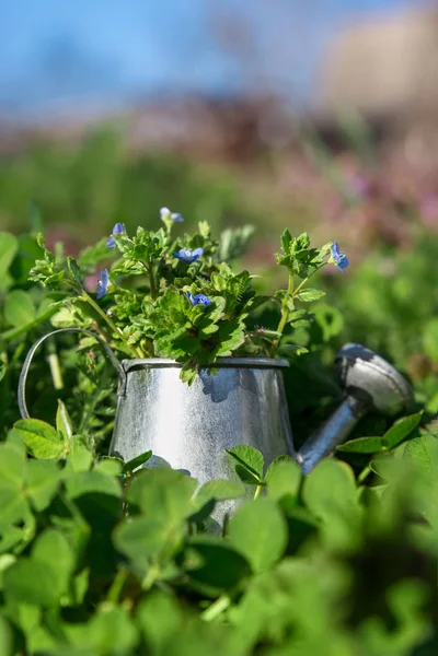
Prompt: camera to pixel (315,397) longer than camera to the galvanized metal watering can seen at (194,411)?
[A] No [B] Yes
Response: [B]

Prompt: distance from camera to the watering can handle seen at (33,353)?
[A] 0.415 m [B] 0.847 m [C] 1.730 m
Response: [A]

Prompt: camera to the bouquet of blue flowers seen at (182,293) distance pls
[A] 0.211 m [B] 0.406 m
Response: [B]

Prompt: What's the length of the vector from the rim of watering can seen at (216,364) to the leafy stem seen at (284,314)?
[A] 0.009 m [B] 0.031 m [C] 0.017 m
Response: [B]

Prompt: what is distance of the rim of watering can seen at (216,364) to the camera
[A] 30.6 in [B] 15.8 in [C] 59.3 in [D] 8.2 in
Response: [B]

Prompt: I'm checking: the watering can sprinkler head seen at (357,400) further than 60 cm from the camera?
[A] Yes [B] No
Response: [B]

